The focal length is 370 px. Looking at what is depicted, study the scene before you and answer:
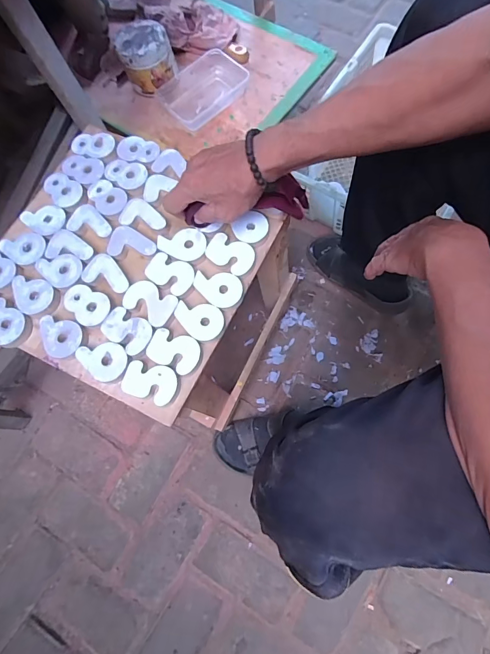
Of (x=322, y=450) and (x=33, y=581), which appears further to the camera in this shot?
(x=33, y=581)

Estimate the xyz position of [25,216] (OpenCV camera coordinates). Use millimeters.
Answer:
(-295, -150, 531)

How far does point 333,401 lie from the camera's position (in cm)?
76.0

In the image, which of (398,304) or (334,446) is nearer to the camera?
(334,446)

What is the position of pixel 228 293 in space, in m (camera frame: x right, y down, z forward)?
(-0.018, -0.041, 0.453)

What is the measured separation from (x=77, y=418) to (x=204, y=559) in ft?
1.283

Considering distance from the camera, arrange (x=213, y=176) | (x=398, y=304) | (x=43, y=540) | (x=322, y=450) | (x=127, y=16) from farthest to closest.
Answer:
(x=127, y=16) → (x=43, y=540) → (x=398, y=304) → (x=213, y=176) → (x=322, y=450)

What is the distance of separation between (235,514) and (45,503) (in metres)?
0.396

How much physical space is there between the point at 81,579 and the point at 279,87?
41.29 inches

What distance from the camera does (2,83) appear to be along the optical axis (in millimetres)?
761

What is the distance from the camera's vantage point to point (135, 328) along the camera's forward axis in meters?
0.454

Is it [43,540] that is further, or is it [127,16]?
[127,16]

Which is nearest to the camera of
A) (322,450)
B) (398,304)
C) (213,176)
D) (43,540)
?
(322,450)

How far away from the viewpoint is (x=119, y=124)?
2.580 ft

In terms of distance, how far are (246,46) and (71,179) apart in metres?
0.520

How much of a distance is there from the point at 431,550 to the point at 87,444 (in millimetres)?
735

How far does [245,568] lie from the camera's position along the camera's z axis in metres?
0.701

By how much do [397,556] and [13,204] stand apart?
91.1 cm

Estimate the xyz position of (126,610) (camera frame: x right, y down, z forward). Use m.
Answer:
(-0.217, 0.531, 0.718)

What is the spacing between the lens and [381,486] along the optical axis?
237 mm

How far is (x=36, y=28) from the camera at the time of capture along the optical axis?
1.616ft

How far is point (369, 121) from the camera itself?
32.3 cm

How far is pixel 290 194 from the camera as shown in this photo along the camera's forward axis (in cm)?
47.5
